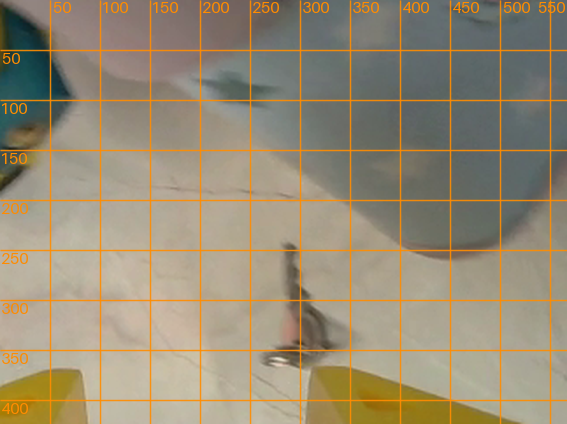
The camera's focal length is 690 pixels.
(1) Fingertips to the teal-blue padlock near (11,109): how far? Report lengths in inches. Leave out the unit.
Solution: 2.4
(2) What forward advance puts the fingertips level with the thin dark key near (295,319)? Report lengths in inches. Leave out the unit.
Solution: 2.7
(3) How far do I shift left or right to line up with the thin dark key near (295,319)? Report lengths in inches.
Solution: 1.0 to the right
